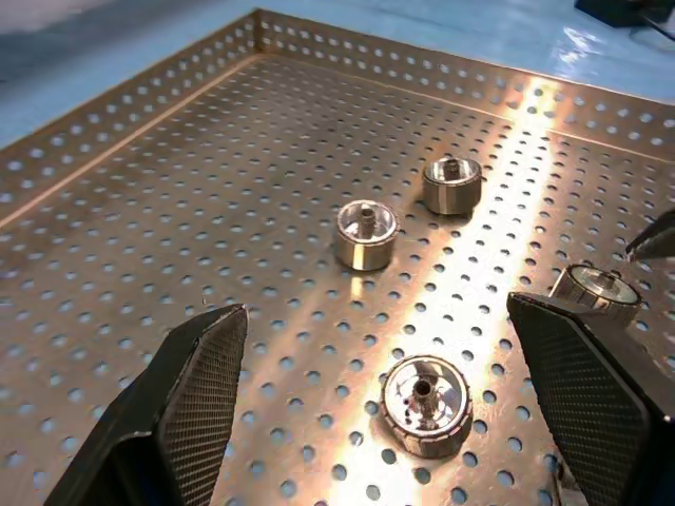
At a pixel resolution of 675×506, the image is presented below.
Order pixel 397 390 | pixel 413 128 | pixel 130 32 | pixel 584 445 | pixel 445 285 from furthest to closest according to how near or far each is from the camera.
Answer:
pixel 130 32
pixel 413 128
pixel 445 285
pixel 397 390
pixel 584 445

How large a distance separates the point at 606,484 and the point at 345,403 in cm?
13.5

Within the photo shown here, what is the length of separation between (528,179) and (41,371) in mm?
320

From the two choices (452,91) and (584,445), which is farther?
(452,91)

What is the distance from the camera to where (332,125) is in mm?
335

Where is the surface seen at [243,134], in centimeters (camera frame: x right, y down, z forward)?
(-7.4, -9.6, 32.5)

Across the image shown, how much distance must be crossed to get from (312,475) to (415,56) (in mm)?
332

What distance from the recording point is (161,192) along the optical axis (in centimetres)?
28.2

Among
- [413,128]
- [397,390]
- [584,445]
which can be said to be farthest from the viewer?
[413,128]

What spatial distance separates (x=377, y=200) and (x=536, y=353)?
195 millimetres

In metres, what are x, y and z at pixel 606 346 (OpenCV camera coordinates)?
(0.046, 0.015, 0.070)

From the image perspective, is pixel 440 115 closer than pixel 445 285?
No

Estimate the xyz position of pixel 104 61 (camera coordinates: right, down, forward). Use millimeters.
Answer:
(-224, -188, 394)

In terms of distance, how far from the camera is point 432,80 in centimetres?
36.1

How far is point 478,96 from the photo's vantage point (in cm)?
35.2

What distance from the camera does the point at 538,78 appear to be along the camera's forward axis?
1.072 feet

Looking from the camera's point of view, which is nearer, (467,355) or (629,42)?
(467,355)

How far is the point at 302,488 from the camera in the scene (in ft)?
0.557

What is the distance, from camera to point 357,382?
7.83 inches

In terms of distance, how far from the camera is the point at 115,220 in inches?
10.45

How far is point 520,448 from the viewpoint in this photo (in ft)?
0.597

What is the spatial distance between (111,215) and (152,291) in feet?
0.249

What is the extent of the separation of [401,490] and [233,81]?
35.0 cm
